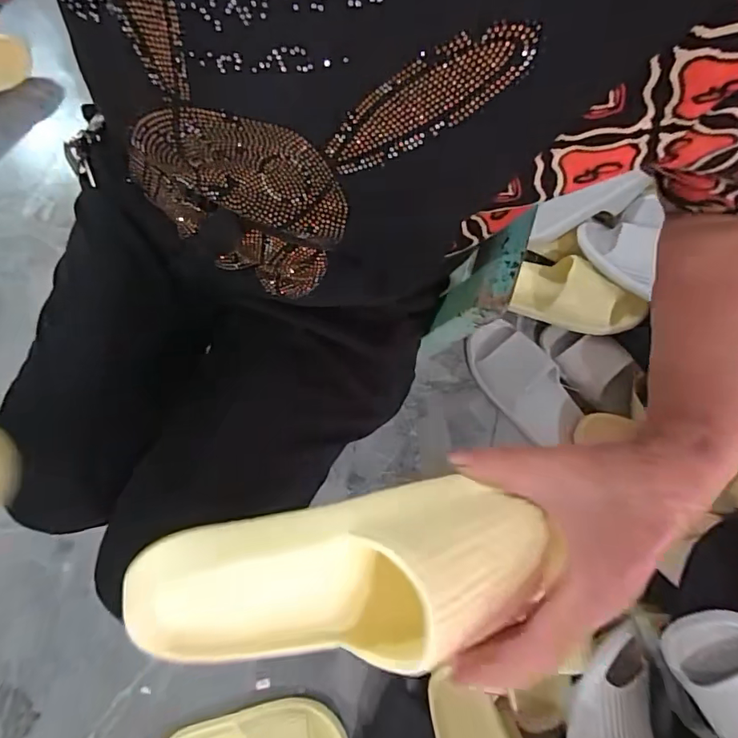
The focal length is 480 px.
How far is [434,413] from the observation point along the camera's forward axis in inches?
32.60

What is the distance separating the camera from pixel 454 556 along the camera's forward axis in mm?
227

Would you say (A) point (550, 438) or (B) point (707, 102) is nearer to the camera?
(B) point (707, 102)

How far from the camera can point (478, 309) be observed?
333 mm

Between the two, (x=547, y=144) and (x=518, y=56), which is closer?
(x=518, y=56)

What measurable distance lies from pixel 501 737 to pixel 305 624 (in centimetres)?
53.4

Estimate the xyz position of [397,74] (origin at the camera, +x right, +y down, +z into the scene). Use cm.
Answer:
(1.2, -12.6, 19.7)

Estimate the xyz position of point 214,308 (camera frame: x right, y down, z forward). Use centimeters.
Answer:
(-13.4, -5.4, 40.2)

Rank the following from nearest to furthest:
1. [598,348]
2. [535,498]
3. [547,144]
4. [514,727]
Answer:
1. [547,144]
2. [535,498]
3. [514,727]
4. [598,348]

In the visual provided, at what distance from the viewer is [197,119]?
235mm

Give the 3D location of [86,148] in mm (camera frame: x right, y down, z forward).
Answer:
(-266, -208, 421)

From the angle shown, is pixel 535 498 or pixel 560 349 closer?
pixel 535 498

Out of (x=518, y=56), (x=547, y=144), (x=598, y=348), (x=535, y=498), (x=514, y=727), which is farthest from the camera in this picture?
(x=598, y=348)

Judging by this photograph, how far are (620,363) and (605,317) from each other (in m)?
0.076

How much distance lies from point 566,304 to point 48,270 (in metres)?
0.944

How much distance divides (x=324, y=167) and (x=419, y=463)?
2.047 feet

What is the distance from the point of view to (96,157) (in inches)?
16.19

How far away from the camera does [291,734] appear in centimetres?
71.1

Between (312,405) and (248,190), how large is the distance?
0.627 feet

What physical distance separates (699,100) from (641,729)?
69.7 centimetres

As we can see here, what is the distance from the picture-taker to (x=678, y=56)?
176 mm

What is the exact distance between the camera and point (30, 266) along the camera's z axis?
85.4 cm

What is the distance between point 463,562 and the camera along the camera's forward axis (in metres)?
0.227
